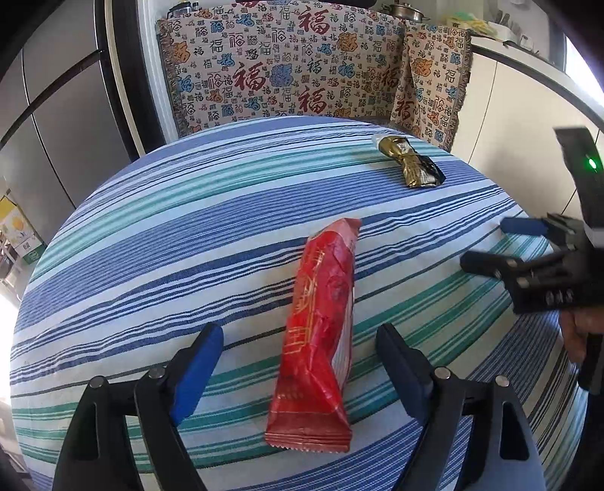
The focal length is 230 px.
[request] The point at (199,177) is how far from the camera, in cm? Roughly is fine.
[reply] 22 centimeters
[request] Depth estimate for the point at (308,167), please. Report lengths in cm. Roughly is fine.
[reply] 23 centimeters
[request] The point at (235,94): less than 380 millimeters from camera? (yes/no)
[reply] no
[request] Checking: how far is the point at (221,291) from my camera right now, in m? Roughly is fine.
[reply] 0.13 meters
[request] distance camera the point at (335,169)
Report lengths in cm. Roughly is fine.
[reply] 22 centimeters
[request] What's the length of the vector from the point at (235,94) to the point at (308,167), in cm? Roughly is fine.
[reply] 73 centimeters
